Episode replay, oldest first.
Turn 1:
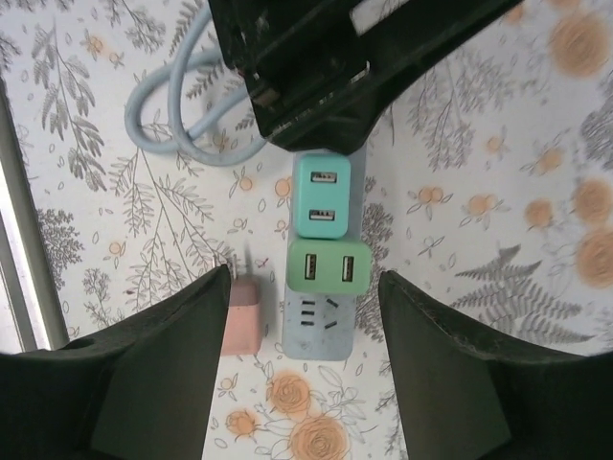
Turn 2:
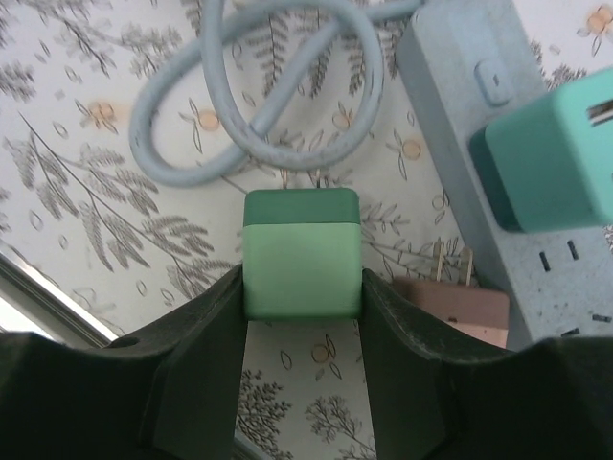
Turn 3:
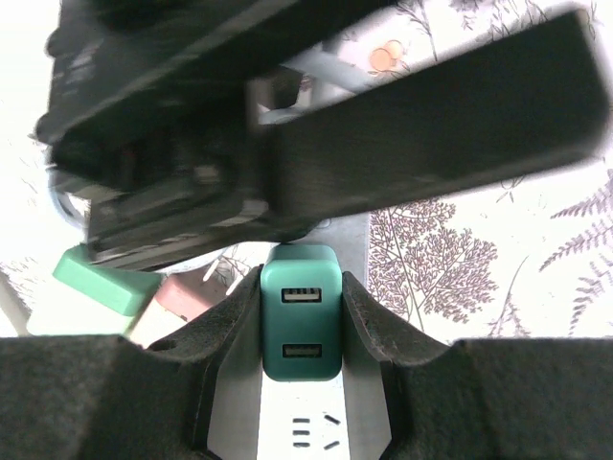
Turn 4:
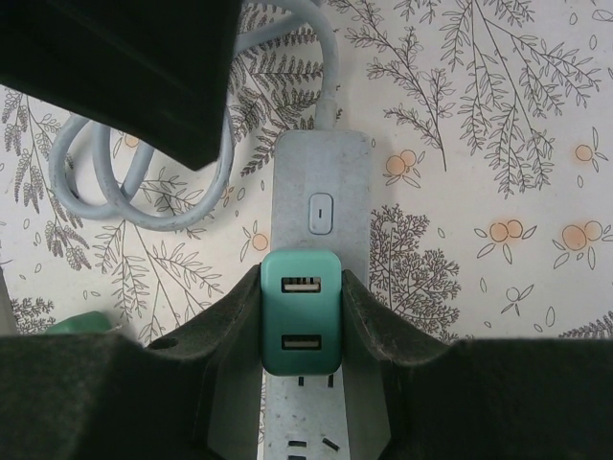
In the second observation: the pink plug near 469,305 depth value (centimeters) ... 13.9
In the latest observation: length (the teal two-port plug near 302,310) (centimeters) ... 4.0
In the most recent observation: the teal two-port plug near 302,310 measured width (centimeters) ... 2.4
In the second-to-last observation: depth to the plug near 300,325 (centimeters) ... 11.7
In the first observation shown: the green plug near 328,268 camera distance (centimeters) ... 18.2
